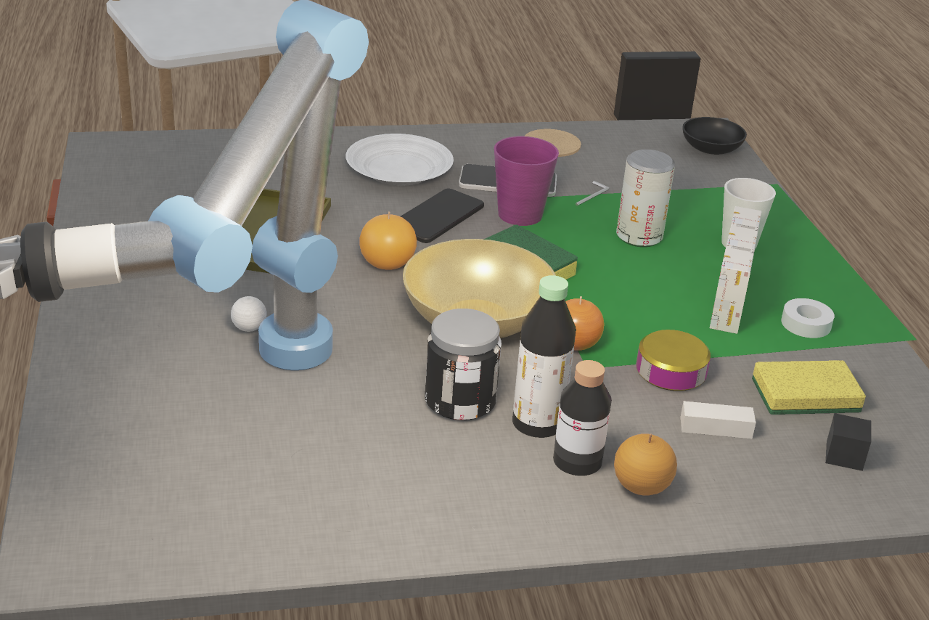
Question: Compute the depth of the bowl at pixel column 476, row 280 in camera coordinates. Use m. Round it.
Answer: Looks like 1.7 metres.

Question: Straight-line distance, the can at pixel column 645, row 197 to the bowl at pixel column 476, row 280? Use m. Round it.
Answer: Best guess: 0.3 metres.

Question: More than 3 metres between the camera and the ball at pixel column 248, row 313? Answer yes or no.
Answer: No

Question: the spot at column 847, row 30 vs the spot at column 256, row 150, which is further away
Answer: The farther one is the spot at column 847, row 30.

Question: How far off is the spot at column 488, row 351 from the ball at pixel column 248, row 313? Use m. Round it.
Answer: Roughly 0.3 metres.

Question: Which is closer to the camera if you compare the can at pixel column 645, row 197 and the spot at column 154, row 92?
Answer: The can at pixel column 645, row 197 is nearer the lens.

Question: Kindly provide the distance between the spot at column 455, row 317 and the spot at column 154, row 92. Use m. Round it.
Answer: About 2.7 metres.

Question: Which object, the spot at column 565, row 272 or the spot at column 488, row 351, has more distance to the camera?
Answer: It's the spot at column 565, row 272.

